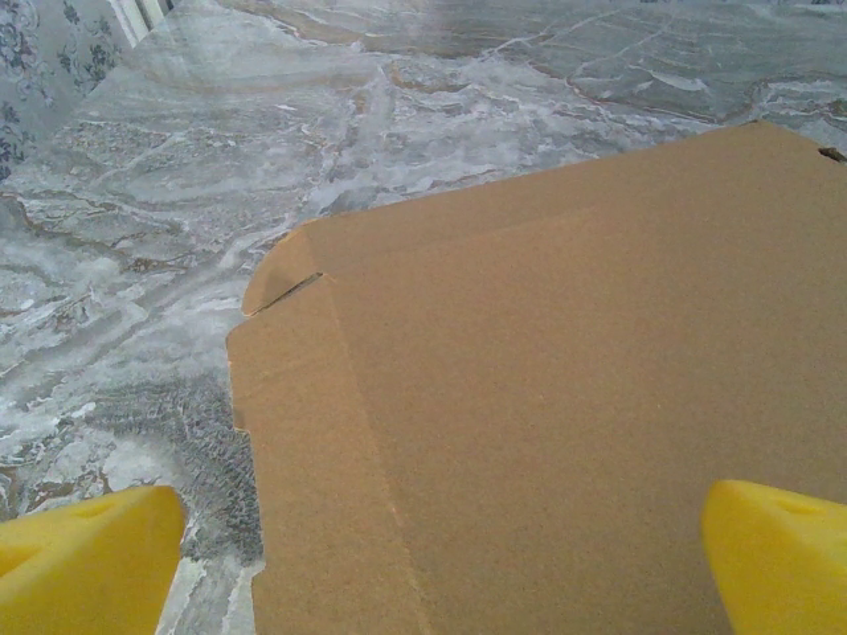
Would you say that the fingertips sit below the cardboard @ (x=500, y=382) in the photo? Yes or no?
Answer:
Yes.
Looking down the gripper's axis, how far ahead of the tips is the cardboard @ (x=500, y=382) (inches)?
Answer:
Approx. 2.3 in.
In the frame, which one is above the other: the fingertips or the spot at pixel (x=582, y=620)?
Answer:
The fingertips.
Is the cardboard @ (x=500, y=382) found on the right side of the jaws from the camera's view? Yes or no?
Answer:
yes
